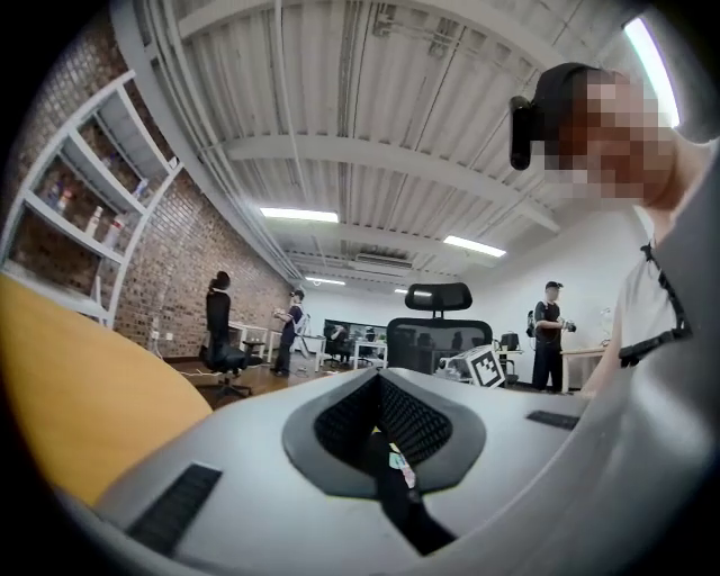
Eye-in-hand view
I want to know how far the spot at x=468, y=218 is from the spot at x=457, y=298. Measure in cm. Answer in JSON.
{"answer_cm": 244.5}

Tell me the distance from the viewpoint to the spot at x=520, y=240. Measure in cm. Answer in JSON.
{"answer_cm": 270.0}

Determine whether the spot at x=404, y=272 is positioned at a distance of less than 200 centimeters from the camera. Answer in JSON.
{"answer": false}

